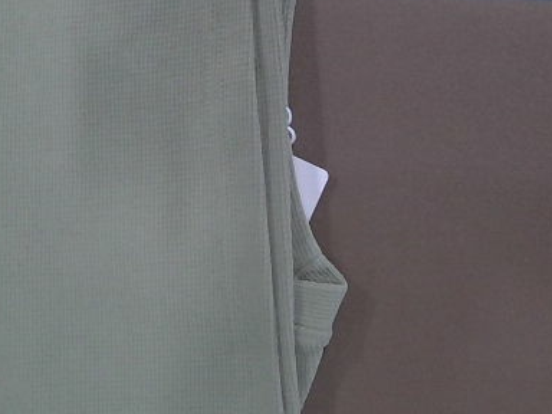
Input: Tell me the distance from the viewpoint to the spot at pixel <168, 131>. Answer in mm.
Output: It's roughly 283 mm from the lens.
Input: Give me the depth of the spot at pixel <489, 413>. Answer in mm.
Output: It's 274 mm away.
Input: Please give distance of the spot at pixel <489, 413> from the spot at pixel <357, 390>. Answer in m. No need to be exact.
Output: It comes to 0.05 m.
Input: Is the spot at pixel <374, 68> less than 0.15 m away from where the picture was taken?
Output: no
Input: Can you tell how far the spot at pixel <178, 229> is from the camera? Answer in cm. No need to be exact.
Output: It's 29 cm away.
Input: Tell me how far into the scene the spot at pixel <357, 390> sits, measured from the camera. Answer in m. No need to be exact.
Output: About 0.28 m from the camera.
